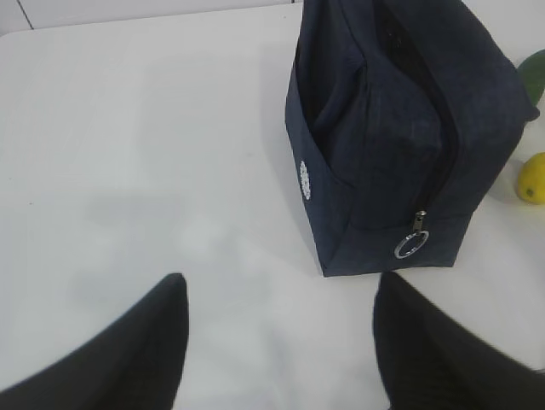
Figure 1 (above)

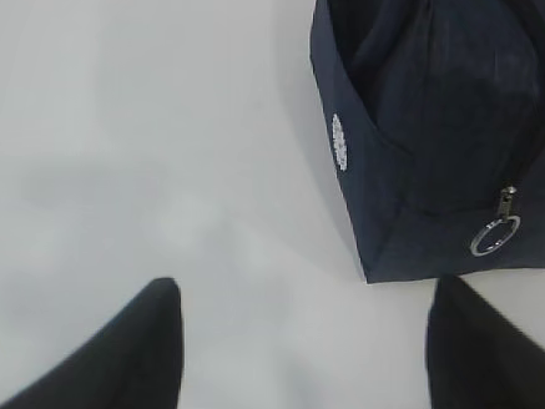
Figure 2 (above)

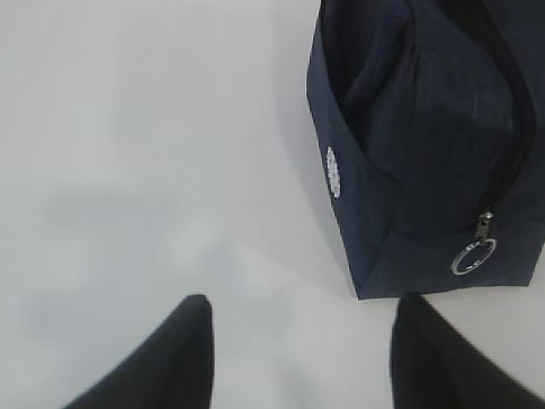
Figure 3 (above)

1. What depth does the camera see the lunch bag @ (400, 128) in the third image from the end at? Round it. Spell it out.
twenty-five centimetres
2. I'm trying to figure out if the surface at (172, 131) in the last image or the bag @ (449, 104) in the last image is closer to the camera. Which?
the bag @ (449, 104) in the last image
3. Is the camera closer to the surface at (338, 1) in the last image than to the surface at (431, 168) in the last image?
no
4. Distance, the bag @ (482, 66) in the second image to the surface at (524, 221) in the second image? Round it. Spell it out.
eleven centimetres
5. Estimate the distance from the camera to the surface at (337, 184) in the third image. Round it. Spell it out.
thirty-five centimetres
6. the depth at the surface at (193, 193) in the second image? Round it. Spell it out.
forty-one centimetres
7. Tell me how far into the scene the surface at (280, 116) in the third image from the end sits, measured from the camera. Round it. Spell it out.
forty-nine centimetres
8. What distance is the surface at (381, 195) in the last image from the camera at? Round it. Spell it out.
twenty-nine centimetres
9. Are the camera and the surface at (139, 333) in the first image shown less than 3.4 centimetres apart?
no
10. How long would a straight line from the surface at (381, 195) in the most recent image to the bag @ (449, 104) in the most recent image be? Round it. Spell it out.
six centimetres
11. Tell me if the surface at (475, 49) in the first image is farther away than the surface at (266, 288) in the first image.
no
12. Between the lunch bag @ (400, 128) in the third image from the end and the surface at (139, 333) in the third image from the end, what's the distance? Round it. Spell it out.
twenty centimetres
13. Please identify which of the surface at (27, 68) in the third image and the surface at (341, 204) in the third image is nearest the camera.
the surface at (341, 204) in the third image
